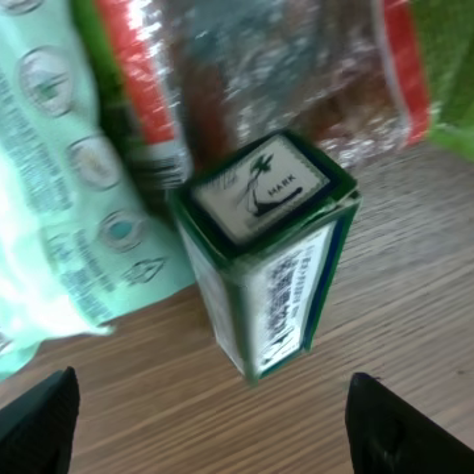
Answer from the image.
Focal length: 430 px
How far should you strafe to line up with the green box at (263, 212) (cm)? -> Right: 1 cm.
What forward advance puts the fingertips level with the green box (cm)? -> 1 cm.
